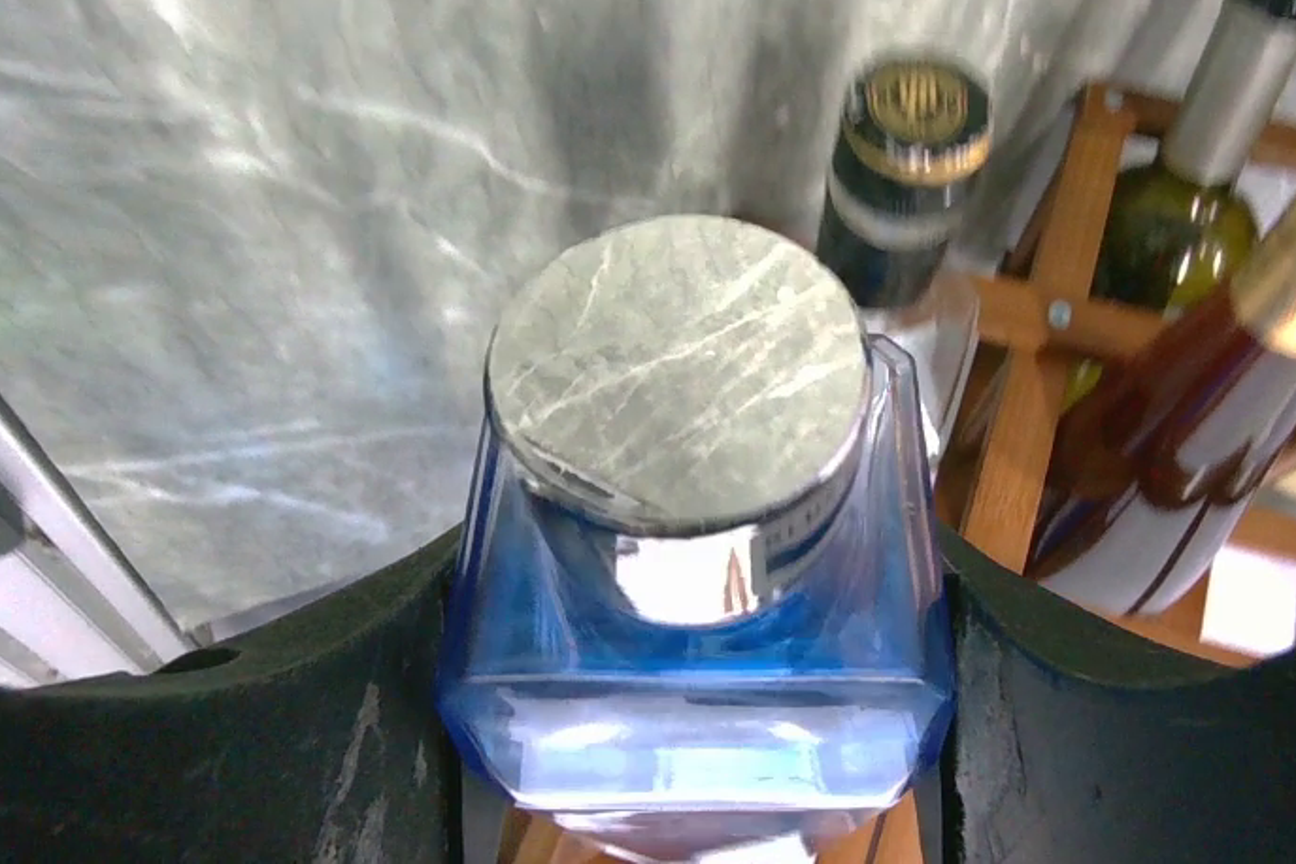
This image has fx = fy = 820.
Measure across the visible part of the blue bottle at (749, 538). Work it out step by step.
True span ≈ 5.8 cm
Edge pixels: (465, 538), (930, 538)
Span in the image = 930 − 465 = 465 px
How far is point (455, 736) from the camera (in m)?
0.097
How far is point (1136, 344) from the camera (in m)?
0.265
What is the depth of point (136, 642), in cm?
34.0
